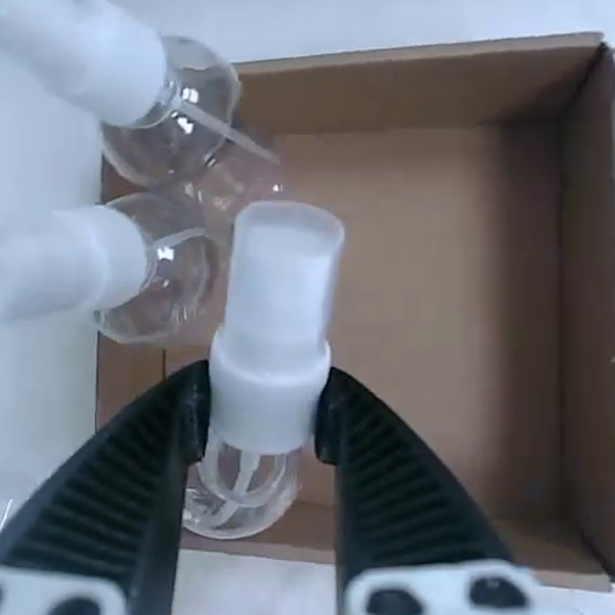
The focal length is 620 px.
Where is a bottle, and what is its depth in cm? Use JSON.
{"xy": [268, 350], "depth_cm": 12.9}
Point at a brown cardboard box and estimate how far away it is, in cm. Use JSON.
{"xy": [465, 158], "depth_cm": 23.5}
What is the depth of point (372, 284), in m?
0.239
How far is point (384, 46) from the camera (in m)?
0.248
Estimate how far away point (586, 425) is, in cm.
19.6
